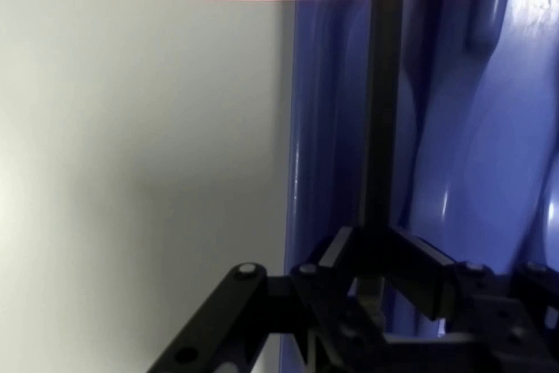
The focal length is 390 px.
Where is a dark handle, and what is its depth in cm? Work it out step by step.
Position in the image: (383, 113)
Edge pixels: (366, 113), (396, 115)
Span in pixels = √((396 − 366)² + (115 − 113)²) = 30 px
True span ≈ 1.1 cm
Depth = focal length × true span ÷ span in pixels = 390 × 1.1 ÷ 30 = 14.3 cm
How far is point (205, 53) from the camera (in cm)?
20.4
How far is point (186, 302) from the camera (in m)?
0.258
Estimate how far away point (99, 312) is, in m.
0.270
